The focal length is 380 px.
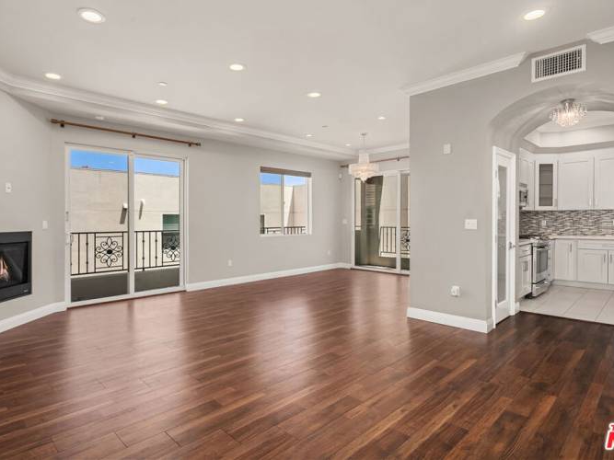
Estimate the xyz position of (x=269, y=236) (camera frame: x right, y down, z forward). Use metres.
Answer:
(-0.81, 0.15, 7.97)

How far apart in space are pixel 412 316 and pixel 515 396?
2.07m

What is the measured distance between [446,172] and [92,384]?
408cm

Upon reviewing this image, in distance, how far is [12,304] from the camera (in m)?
4.33

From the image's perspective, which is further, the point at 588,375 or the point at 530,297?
the point at 530,297

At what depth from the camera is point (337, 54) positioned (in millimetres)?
3753

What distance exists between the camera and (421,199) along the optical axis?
4.68m

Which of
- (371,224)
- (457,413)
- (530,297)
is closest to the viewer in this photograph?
(457,413)

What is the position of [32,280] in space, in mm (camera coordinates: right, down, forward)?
(-3486, 637, 4658)

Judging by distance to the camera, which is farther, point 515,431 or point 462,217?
point 462,217

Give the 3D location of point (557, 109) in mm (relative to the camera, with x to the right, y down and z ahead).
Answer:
(2801, -1357, 4338)

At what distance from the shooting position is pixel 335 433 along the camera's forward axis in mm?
2186

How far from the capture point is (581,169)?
688 cm

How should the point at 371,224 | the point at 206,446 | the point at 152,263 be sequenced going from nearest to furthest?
1. the point at 206,446
2. the point at 152,263
3. the point at 371,224

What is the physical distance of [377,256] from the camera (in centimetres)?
928

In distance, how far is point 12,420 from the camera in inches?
89.0

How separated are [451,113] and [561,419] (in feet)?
10.5

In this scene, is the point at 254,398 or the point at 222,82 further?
the point at 222,82

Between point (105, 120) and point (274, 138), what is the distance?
2.98 m

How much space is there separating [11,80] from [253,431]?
15.0 feet

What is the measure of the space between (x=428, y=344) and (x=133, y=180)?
4.88 meters

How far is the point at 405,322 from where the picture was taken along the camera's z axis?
4.57 meters

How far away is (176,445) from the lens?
2.03 metres
